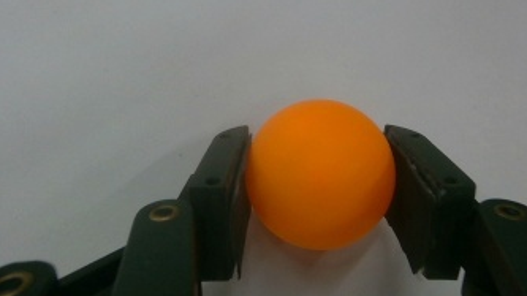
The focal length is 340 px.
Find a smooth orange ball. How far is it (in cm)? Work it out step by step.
Pixel: (322, 163)
Opposite edges: (267, 121), (372, 227)
Size in pixels = √((372 − 267)² + (227 − 121)²) = 149 px
True size ≈ 3.2 cm
Depth = focal length × true size / size in pixels = 340 × 3.2 / 149 = 7.3 cm
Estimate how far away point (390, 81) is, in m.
0.147
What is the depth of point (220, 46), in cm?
14.5
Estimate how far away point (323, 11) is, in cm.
16.5
